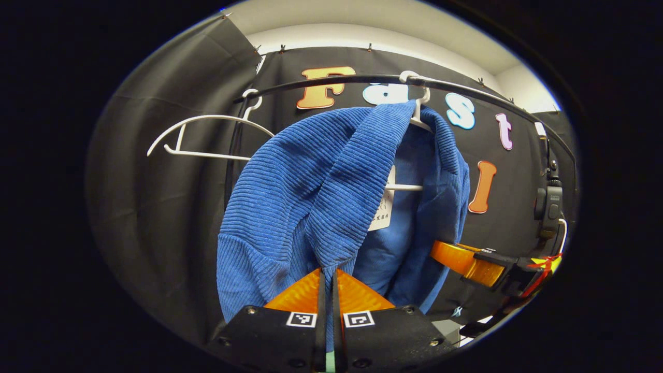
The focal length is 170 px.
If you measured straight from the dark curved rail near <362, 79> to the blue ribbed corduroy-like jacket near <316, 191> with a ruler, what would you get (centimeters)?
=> approx. 21.3 centimeters
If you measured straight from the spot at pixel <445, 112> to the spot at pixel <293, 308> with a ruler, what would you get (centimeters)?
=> approx. 87.2 centimeters
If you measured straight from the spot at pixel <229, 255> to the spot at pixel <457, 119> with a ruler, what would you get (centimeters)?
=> approx. 90.4 centimeters
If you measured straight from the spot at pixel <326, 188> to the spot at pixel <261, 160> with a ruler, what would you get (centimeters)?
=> approx. 6.0 centimeters
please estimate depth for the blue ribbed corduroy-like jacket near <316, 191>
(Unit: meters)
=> approx. 0.149 meters
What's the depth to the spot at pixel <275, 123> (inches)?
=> approx. 29.7 inches
